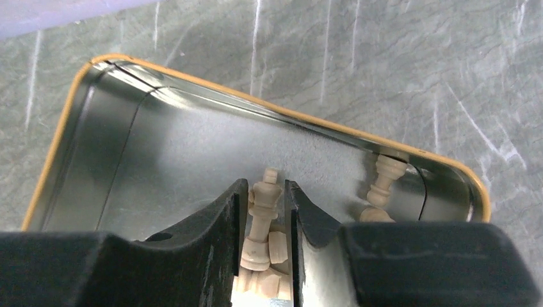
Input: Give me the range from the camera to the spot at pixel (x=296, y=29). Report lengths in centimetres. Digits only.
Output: 17.3
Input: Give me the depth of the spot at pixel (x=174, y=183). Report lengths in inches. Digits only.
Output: 6.7
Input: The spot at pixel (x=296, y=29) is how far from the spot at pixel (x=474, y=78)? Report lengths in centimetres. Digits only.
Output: 11.2
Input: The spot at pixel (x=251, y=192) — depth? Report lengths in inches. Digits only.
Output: 6.1
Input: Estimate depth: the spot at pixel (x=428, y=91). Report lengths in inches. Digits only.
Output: 6.6
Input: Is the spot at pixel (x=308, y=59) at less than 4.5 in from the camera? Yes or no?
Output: No
